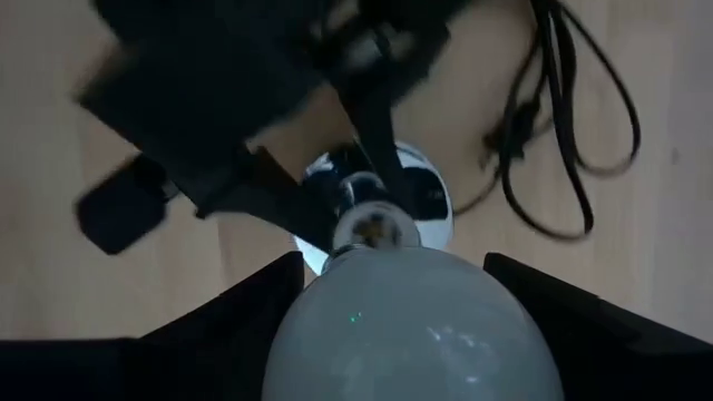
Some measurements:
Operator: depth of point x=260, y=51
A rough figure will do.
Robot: 8 cm
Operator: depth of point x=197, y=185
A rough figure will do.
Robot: 14 cm
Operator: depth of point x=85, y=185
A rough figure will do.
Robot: 24 cm
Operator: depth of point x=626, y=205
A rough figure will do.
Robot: 24 cm
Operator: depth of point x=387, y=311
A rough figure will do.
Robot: 6 cm
